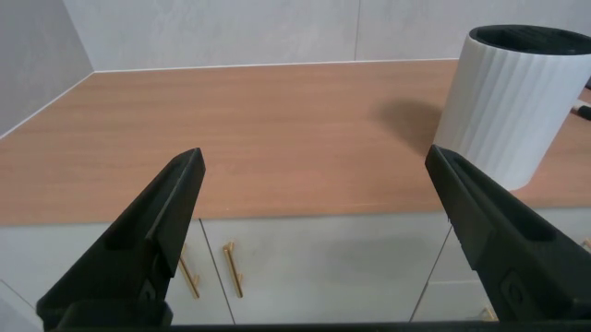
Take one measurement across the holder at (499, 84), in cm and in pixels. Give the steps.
Real span: about 13.7 cm
Endpoints: (459, 61), (564, 122)
Apparent span = sqrt((564 - 459)^2 + (122 - 61)^2) = 121 px
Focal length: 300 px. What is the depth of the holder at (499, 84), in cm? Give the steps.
Depth = focal length * real span / apparent span = 300 * 13.7 / 121 = 34.0 cm
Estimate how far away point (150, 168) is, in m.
0.46
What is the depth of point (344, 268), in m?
0.50
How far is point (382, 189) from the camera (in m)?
0.41
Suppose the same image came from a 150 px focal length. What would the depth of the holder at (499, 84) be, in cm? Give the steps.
Depth = focal length * real span / apparent span = 150 * 13.7 / 121 = 17.0 cm
